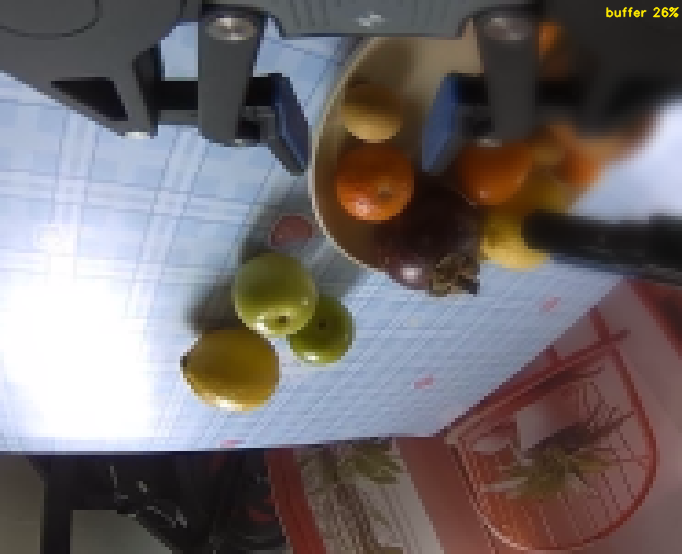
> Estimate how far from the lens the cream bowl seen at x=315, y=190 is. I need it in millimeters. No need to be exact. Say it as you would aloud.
two hundred nine millimetres
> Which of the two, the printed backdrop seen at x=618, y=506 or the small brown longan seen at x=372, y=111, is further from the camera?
the printed backdrop
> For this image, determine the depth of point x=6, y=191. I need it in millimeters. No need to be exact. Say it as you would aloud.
one hundred seventy-eight millimetres
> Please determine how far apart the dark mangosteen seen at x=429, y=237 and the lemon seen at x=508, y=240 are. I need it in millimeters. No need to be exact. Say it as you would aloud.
fifty-two millimetres
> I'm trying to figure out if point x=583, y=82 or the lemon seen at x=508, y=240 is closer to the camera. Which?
point x=583, y=82
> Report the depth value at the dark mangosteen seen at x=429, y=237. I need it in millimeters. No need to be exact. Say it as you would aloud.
two hundred thirty-two millimetres
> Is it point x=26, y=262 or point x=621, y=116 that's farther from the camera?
point x=26, y=262
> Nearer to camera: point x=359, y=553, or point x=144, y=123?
point x=144, y=123
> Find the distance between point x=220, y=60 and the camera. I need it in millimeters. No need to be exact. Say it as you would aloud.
sixty-seven millimetres
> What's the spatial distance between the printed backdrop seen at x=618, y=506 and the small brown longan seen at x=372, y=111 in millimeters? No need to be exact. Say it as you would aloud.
nine hundred forty-seven millimetres
